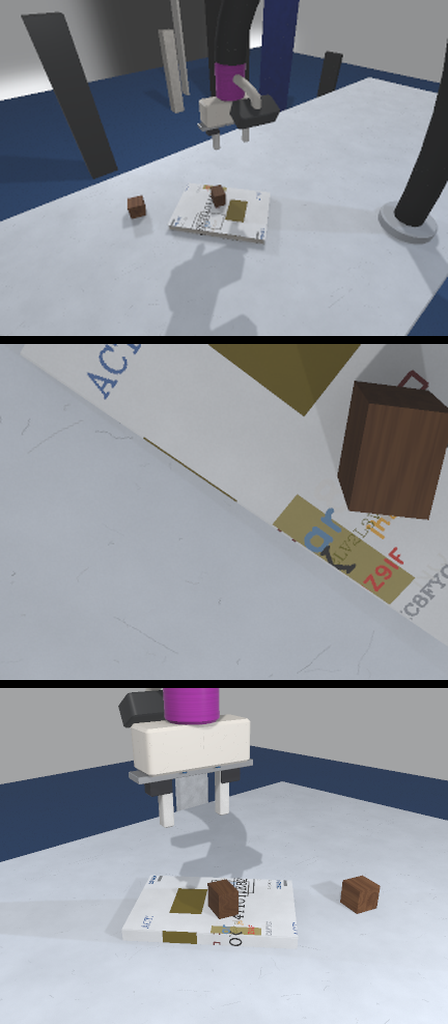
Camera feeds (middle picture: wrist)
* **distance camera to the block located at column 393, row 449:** 17.6 centimetres
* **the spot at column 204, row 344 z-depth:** 19.7 centimetres
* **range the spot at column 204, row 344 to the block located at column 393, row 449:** 6.5 centimetres
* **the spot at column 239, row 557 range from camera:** 24.0 centimetres
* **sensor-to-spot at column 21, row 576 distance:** 24.7 centimetres
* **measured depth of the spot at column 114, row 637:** 25.6 centimetres
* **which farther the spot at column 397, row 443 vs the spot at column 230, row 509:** The spot at column 230, row 509
